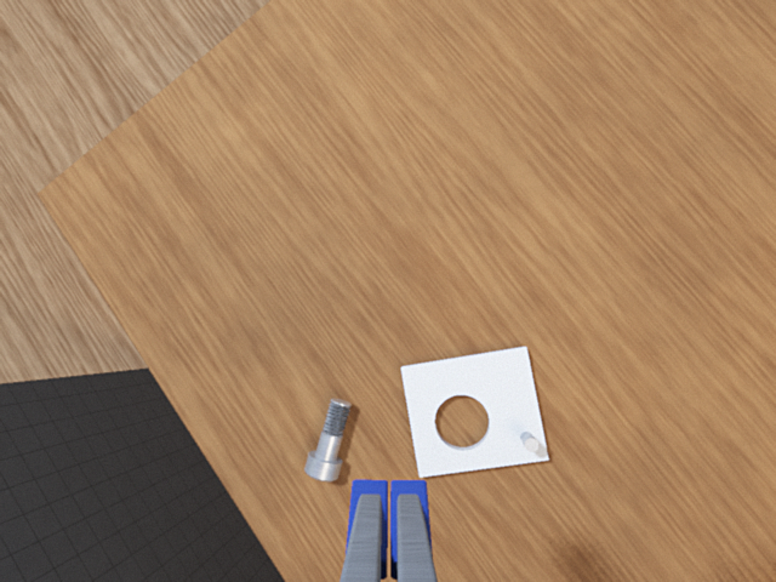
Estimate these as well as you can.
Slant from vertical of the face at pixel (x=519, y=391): 90 degrees
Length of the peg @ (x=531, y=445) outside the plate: 0.9 inches
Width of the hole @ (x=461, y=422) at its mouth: 1.5 inches
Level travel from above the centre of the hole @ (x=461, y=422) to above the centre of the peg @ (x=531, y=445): 1.8 inches
